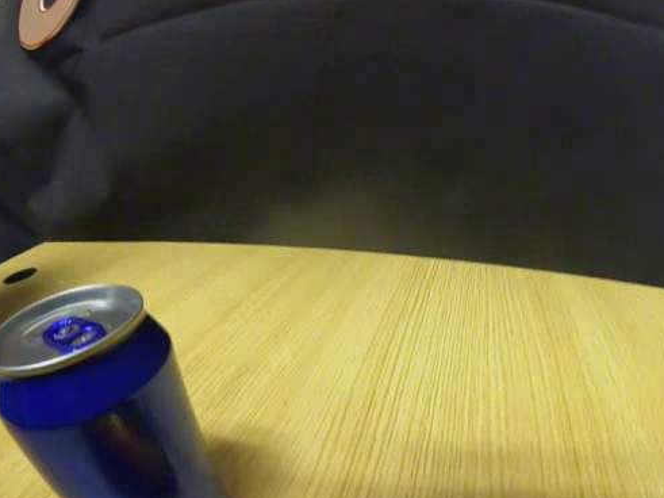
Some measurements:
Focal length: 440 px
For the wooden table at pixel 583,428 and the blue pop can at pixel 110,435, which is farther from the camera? wooden table
